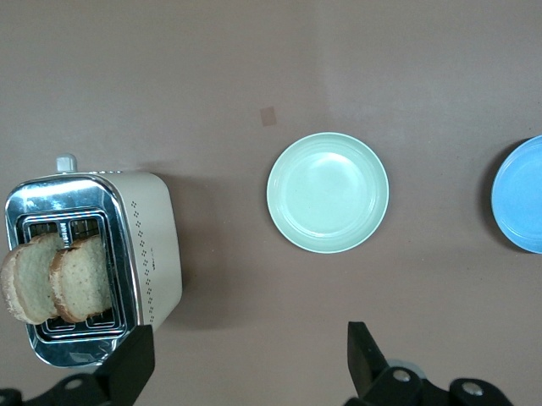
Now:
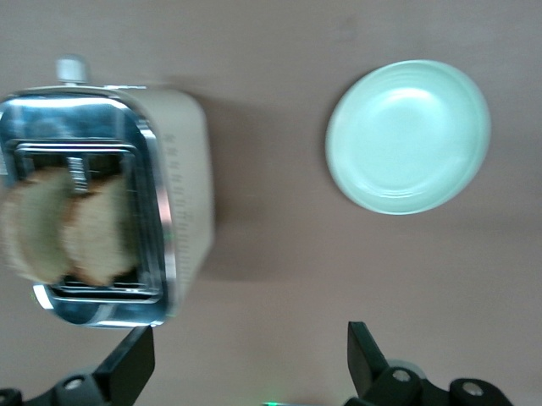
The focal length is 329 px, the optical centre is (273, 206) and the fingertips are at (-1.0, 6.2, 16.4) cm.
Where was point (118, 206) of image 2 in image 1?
[94, 259]
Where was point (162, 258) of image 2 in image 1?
[130, 299]
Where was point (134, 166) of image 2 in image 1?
[106, 225]
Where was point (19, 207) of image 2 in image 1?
[17, 261]
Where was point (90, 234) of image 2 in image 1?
[70, 278]
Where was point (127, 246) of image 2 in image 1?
[101, 291]
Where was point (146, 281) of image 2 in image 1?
[118, 319]
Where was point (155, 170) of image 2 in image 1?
[121, 227]
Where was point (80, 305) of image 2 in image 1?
[62, 346]
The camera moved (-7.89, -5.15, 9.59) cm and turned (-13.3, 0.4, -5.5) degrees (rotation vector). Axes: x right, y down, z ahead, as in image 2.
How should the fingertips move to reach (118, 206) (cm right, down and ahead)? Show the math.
In image 1: (94, 259)
Lens distortion: small
Corrected for the turn = (94, 259) rotated by (13.3, -0.4, 5.5) degrees = (91, 165)
Parallax in y = 165 - 206 = -41 px
Pixels from centre = 165 - 206 = -41 px
Depth = (focal length × move down - pixels from centre × move ahead) / parallax = (329 × (-5.15) - (-41) × 9.59) / (-41) = (-1694.35 - (-393.19)) / (-41) = -1301.16 / (-41) = 31.7 cm
Right of the camera ≈ -15.1 cm
Down from the camera ≈ 0.0 cm
Offset = (right, down, depth) - fingertips = (-15.1, 0.0, 31.7) - (-1.0, 6.2, 16.4) = (-14.1, -6.2, 15.3) cm
If I closed now, would that point be between the fingertips? no
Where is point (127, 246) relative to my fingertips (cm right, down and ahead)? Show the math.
In image 1: (101, 291)
Lens distortion: small
Corrected for the turn = (101, 291) rotated by (13.3, -0.4, 5.5) degrees = (99, 197)
Parallax in y = 197 - 246 = -49 px
Pixels from centre = 197 - 206 = -9 px
Depth = (focal length × move down - pixels from centre × move ahead) / parallax = (329 × (-5.15) - (-9) × 9.59) / (-49) = (-1694.35 - (-86.31)) / (-49) = -1608.04 / (-49) = 32.8 cm
Right of the camera = (x - centre x) × depth / focal length = (127 - 273) × 32.8 / 329 = -14.6 cm
Down from the camera = (y - centre y) × depth / focal length = (246 - 206) × 32.8 / 329 = 4.0 cm
Offset = (right, down, depth) - fingertips = (-14.6, 4.0, 32.8) - (-1.0, 6.2, 16.4) = (-13.6, -2.2, 16.4) cm
If I closed now, would that point be between the fingertips? no
